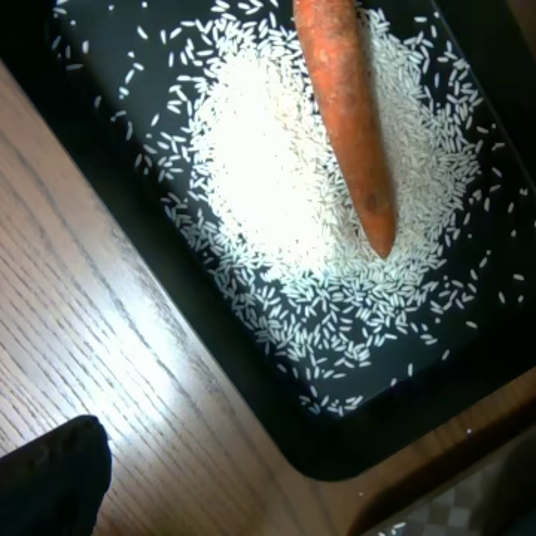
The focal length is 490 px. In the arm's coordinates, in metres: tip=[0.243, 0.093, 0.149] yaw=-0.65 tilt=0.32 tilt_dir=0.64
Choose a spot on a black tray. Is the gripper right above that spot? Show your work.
Black tray: at (334, 447)
Spot straight below the gripper: (303, 290)
Gap right in the image ≈ 0.016 m
Gap up in the image ≈ -0.080 m
Image right, in the arm's axes = (cos(yaw), sin(yaw)) = (cos(-0.65), sin(-0.65)) = (0.796, -0.605)
Image up, in the arm's axes = (-sin(yaw), cos(yaw)) = (0.605, 0.796)
Move = gap right × image right + gap up × image up = 0.016 × (0.796, -0.605) + (-0.080) × (0.605, 0.796) = (-0.036, -0.073) m
New position = tip + move = (0.243, 0.093) + (-0.036, -0.073) = (0.207, 0.020) m
Length of the move = √((-0.036)² + (-0.073)²) = 0.081 m
Lined up (within 0.02 m)? 0.081 ≥ 0.02, so no
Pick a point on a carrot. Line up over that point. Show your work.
Carrot: at (350, 136)
Spot straight below the gripper: (303, 290)
Gap right in the image ≈ 0.020 m
Gap up in the image ≈ 0.076 m
Image right, in the arm's axes = (cos(yaw), sin(yaw)) = (cos(-0.65), sin(-0.65)) = (0.796, -0.605)
Image up, in the arm's axes = (-sin(yaw), cos(yaw)) = (0.605, 0.796)
Move = gap right × image right + gap up × image up = 0.020 × (0.796, -0.605) + 0.076 × (0.605, 0.796) = (0.062, 0.048) m
New position = tip + move = (0.243, 0.093) + (0.062, 0.048) = (0.305, 0.141) m
Length of the move = √(0.062² + 0.048²) = 0.078 m
Lined up before the move (within 0.02 m)? 0.078 ≥ 0.02, so no
